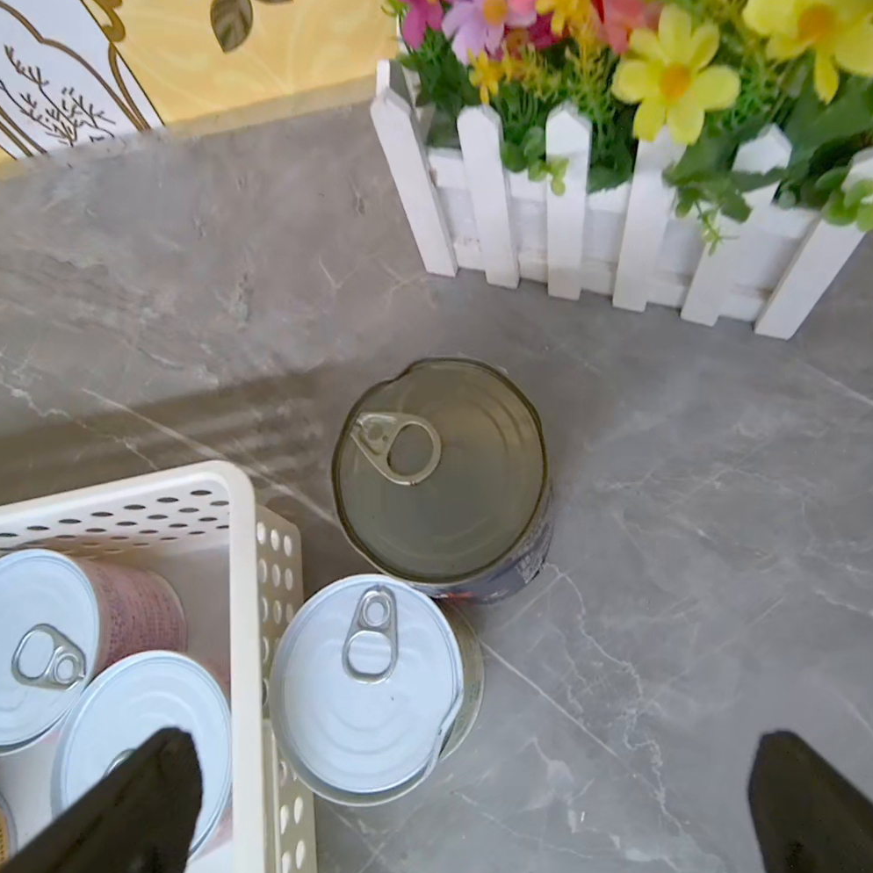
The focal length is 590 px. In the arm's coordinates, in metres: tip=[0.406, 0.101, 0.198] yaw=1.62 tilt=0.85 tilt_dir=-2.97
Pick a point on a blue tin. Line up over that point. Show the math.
Blue tin: pixel (438, 470)
Going straight down, the gripper lands at: (523, 709)
Gap right in the image: about -0.020 m
Gap up in the image: about 0.072 m
Image right, in the arm's axes = (cos(yaw), sin(yaw)) = (cos(1.62), sin(1.62)) = (-0.049, 0.999)
Image up, in the arm's axes = (-sin(yaw), cos(yaw)) = (-0.999, -0.049)
Move = gap right * image right + gap up * image up = -0.020 * (-0.049, 0.999) + 0.072 * (-0.999, -0.049) = (-0.071, -0.024) m
Goal = tip + move = (0.406, 0.101) + (-0.071, -0.024) = (0.335, 0.077) m
Length of the move = sqrt((-0.071)^2 + (-0.024)^2) = 0.075 m
Lined up already (within 0.02 m)? 0.075 >= 0.02, so no
